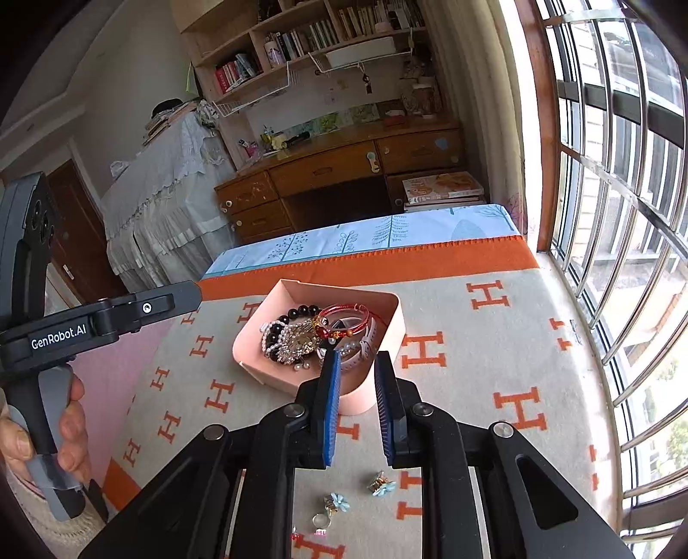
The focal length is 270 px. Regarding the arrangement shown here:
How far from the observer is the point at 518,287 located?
28.4 centimetres

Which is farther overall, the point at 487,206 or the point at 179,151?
the point at 179,151

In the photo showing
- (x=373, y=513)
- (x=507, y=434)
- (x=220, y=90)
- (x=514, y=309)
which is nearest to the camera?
(x=507, y=434)

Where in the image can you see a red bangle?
(344, 311)

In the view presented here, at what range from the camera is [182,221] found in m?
1.197

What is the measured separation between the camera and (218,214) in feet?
4.171

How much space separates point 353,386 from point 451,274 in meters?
0.192

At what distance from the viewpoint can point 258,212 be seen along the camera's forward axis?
1.208m

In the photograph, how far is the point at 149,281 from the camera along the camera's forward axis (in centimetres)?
156.6

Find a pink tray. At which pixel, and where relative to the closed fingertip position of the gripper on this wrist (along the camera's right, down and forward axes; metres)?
(389, 333), offset (0.031, -0.001, 0.119)

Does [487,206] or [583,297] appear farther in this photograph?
[583,297]

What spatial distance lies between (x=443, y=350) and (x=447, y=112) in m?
1.135

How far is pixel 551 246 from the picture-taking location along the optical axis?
2.432ft

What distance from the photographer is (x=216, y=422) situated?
268mm

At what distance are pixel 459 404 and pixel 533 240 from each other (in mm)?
606

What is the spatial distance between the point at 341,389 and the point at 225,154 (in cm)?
153.4

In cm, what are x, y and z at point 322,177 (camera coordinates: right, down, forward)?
(-14.1, -50.2, 103.7)

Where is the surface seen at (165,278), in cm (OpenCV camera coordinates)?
(-135.2, -12.2, 152.1)

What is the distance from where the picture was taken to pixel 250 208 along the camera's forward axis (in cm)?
119.6
